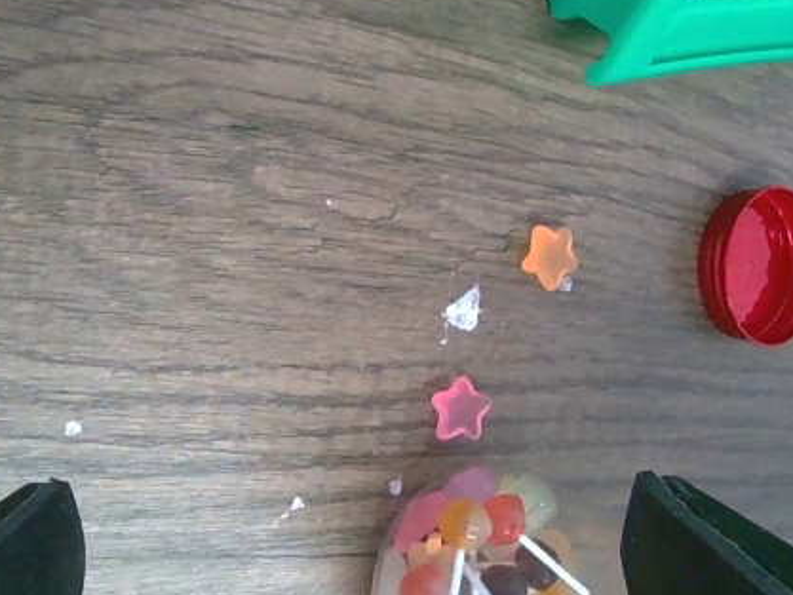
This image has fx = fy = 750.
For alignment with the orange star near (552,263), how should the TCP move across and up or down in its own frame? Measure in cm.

right: 7 centimeters, down: 4 centimeters

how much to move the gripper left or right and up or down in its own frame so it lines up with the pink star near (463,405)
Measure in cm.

right: 4 centimeters, down: 7 centimeters

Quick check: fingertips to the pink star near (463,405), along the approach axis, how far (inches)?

5 inches

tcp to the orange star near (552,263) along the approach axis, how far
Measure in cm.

15 centimeters

